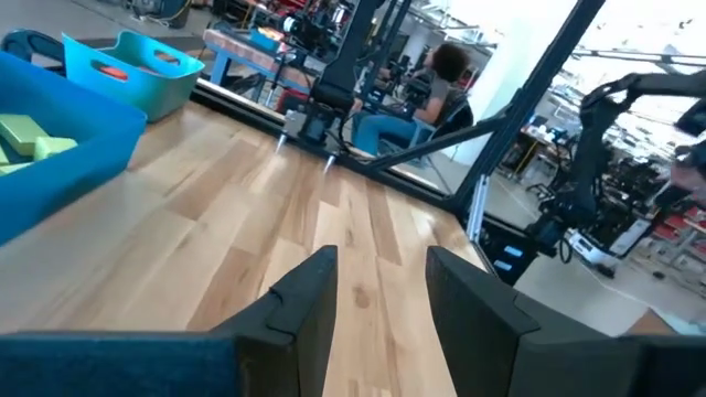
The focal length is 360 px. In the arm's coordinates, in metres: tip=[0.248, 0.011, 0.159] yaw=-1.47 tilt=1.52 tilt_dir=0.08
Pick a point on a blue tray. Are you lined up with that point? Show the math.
Blue tray: pixel (74, 114)
Where the gripper would land, going straight down: below the image
Error right in the image ≈ -0.293 m
Error up in the image ≈ 0.305 m
Image right, in the arm's axes = (cos(yaw), sin(yaw)) = (cos(-1.47), sin(-1.47)) = (0.101, -0.995)
Image up, in the arm's axes = (-sin(yaw), cos(yaw)) = (0.995, 0.101)
Move = error right · image right + error up · image up = -0.293 · (0.101, -0.995) + 0.305 · (0.995, 0.101) = (0.274, 0.322) m
Target = tip + move = (0.248, 0.011) + (0.274, 0.322) = (0.522, 0.333) m
Distance to move = √(0.274² + 0.322²) = 0.423 m
Lined up (within 0.02 m)? 0.423 ≥ 0.02, so no
